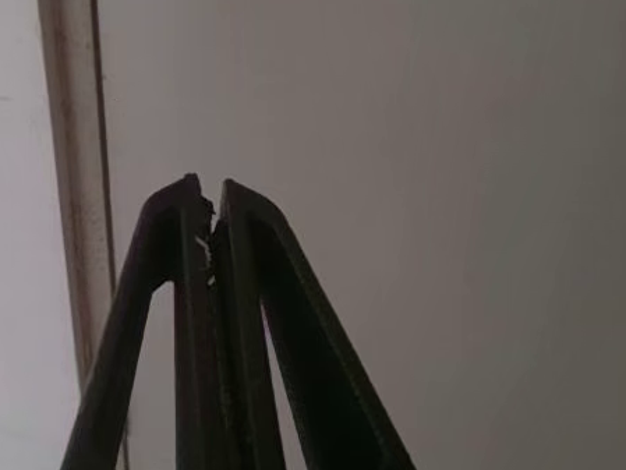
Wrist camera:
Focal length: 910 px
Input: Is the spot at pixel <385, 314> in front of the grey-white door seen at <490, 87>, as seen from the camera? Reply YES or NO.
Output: NO
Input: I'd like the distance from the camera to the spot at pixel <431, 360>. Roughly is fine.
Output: Roughly 83 centimeters from the viewpoint.
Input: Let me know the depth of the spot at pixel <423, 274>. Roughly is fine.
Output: 77 centimeters or so.
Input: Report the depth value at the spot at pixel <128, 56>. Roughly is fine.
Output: I'd say 65 centimeters.
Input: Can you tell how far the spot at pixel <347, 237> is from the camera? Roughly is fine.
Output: About 75 centimeters.
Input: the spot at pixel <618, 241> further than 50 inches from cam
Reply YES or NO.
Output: NO
